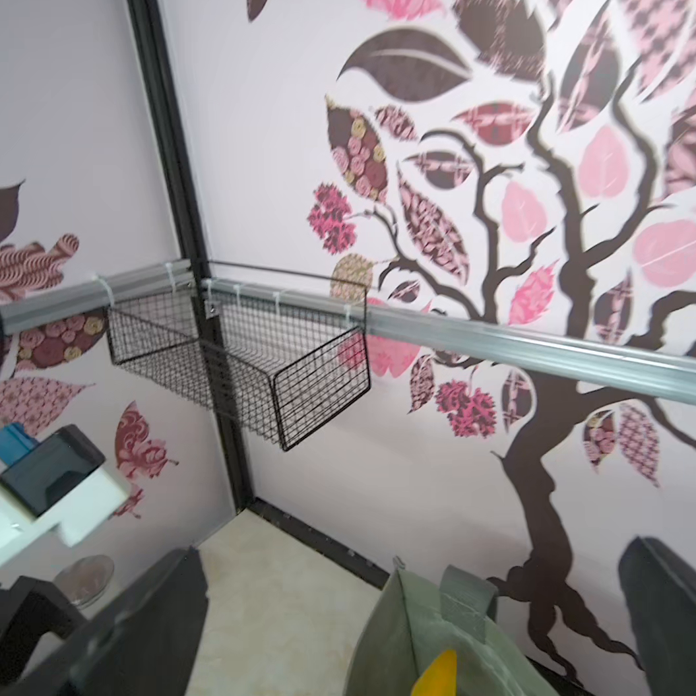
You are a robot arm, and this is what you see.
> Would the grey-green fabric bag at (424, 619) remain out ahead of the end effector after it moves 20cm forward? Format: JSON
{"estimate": false}
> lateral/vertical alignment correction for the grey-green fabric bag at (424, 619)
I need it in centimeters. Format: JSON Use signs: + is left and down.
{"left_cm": -0.6, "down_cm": 28.3}
